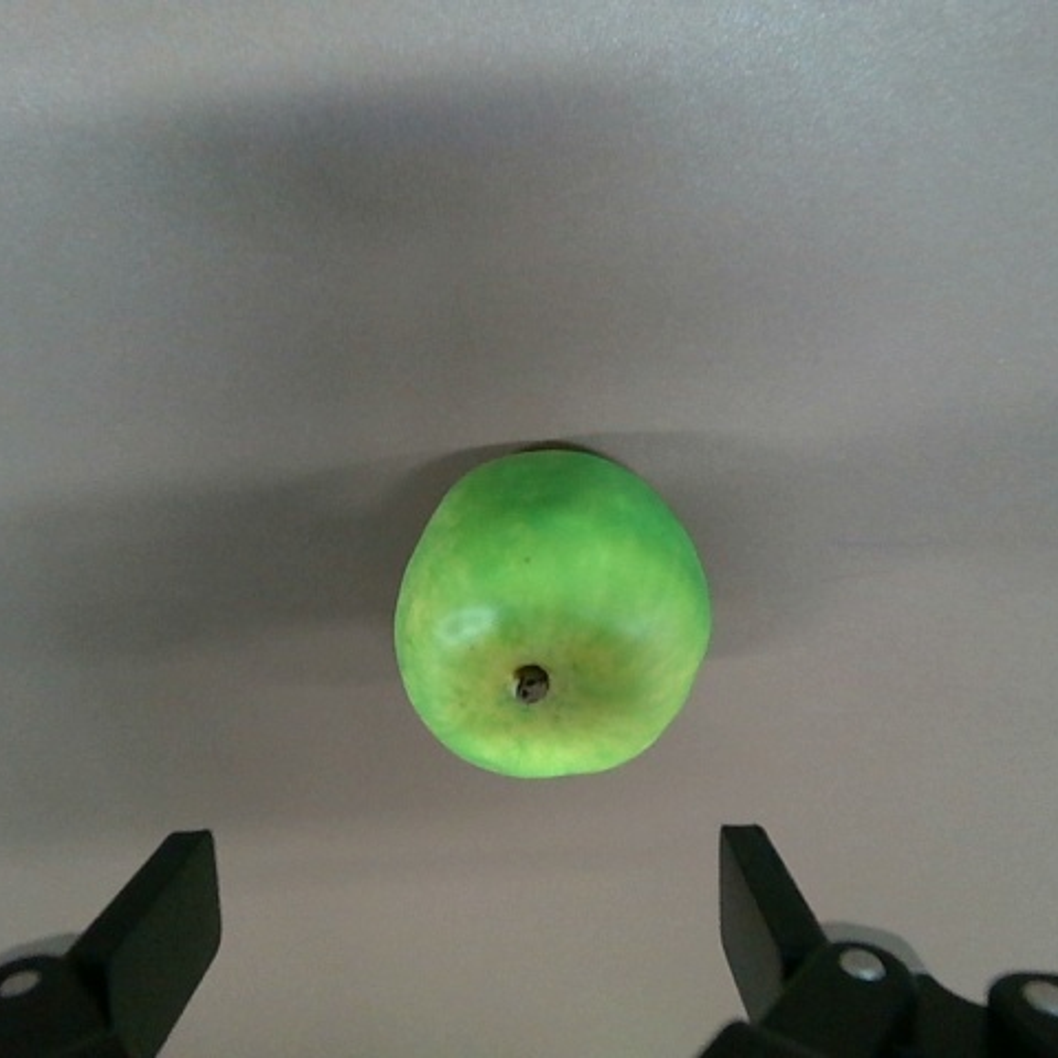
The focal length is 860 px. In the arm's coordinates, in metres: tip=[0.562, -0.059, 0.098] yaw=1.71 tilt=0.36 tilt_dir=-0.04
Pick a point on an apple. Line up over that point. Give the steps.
Apple: at (552, 613)
Where the gripper would land: (488, 710)
Offset right in the picture ≈ 0.015 m
Offset up in the picture ≈ 0.025 m
Picture right, in the arm's axes = (cos(yaw), sin(yaw)) = (cos(1.71), sin(1.71)) = (-0.139, 0.990)
Picture up, in the arm's axes = (-sin(yaw), cos(yaw)) = (-0.990, -0.139)
Move = offset right * picture right + offset up * picture up = 0.015 * (-0.139, 0.990) + 0.025 * (-0.990, -0.139) = (-0.027, 0.011) m
New position = tip + move = (0.562, -0.059) + (-0.027, 0.011) = (0.535, -0.048) m
Distance to move = sqrt((-0.027)^2 + 0.011^2) = 0.029 m
Already lined up (within 0.02 m)? 0.029 >= 0.02, so no
